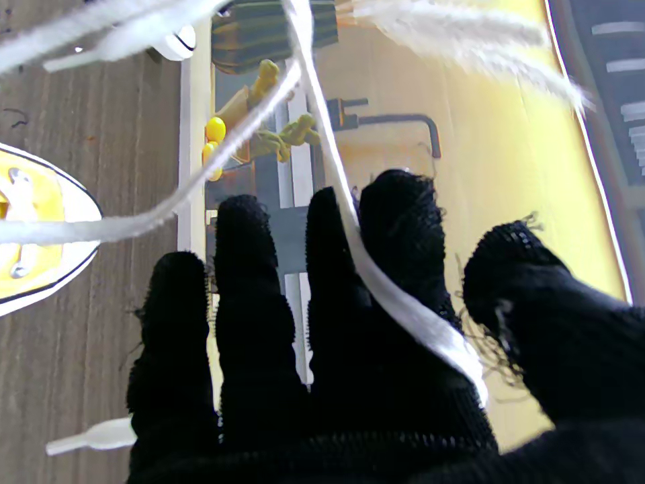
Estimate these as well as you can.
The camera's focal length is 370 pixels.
- dist pixel <508, 212> to pixel <32, 366> (cm): 46.8
- pixel <334, 76> / pixel <232, 73> distance (cm): 14.4
- direct distance pixel <346, 54>–pixel <510, 138> (cm): 24.5
- pixel <508, 212> distance from lens (cm): 43.0
- pixel <232, 73> range from camera (cm): 51.4
- depth reading for pixel <334, 76> (cm): 50.6
